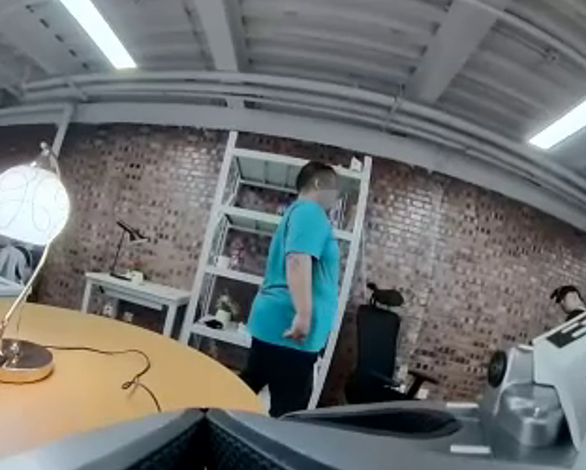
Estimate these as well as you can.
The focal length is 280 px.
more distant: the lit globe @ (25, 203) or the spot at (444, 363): The spot at (444, 363).
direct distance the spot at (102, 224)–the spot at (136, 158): 78 centimeters.
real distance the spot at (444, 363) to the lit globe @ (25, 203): 304 centimeters.
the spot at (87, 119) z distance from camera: 261 centimeters.
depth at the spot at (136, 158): 258 centimeters.
